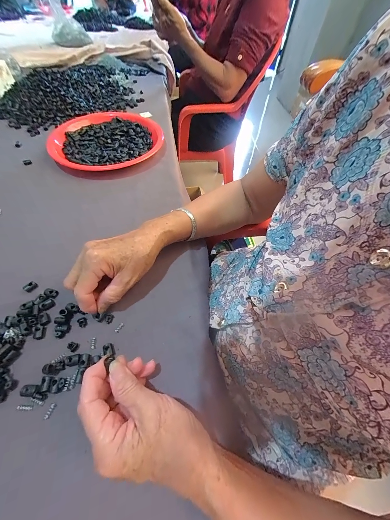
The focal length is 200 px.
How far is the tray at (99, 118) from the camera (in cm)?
48.3
